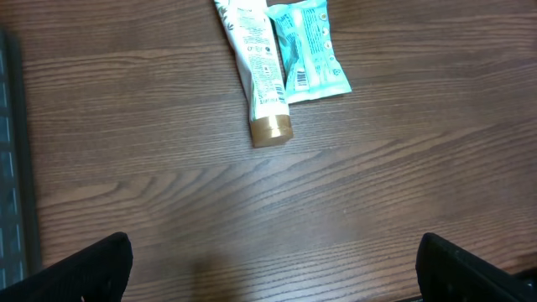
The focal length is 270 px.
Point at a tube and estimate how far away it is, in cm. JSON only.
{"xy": [245, 19], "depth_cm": 33.0}
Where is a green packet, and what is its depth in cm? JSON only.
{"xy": [317, 80], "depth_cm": 34.0}
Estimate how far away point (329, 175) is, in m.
0.355
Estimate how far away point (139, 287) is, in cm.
31.9
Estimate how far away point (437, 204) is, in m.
0.367
